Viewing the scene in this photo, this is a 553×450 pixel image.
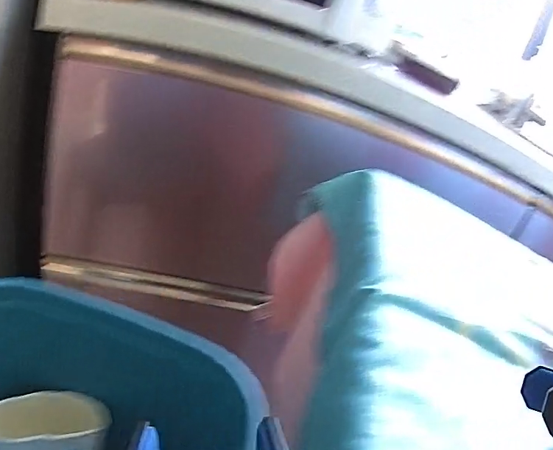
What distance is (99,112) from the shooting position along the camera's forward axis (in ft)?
1.672

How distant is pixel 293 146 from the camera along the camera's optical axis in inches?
22.46

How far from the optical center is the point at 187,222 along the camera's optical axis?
1.989 ft

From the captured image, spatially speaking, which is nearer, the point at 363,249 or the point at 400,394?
the point at 400,394

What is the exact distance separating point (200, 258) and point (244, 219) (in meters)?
0.088

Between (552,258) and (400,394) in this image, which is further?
(552,258)

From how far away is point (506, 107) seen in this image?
3.542ft

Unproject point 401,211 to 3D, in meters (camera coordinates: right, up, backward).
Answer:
(0.106, 0.015, -0.377)

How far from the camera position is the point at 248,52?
50.2 centimetres

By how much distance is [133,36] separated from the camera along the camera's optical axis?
0.469 metres

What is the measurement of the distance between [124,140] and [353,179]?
282 millimetres

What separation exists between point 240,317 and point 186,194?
22.5 centimetres

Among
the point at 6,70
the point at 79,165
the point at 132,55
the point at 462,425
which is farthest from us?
the point at 79,165

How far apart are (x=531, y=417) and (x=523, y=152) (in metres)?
0.519

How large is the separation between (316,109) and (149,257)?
30.8 cm

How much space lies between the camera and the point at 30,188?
55.4cm

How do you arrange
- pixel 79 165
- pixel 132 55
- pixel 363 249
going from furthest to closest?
pixel 79 165, pixel 132 55, pixel 363 249

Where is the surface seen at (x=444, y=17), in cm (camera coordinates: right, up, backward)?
(39.0, 48.4, -91.0)

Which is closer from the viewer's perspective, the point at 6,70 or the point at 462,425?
the point at 462,425

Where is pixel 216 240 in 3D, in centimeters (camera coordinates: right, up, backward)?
(-8.3, -2.1, -62.8)

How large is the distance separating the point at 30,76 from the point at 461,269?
505mm

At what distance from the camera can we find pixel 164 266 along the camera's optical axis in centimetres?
63.9

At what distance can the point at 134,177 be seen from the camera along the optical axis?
56.2cm
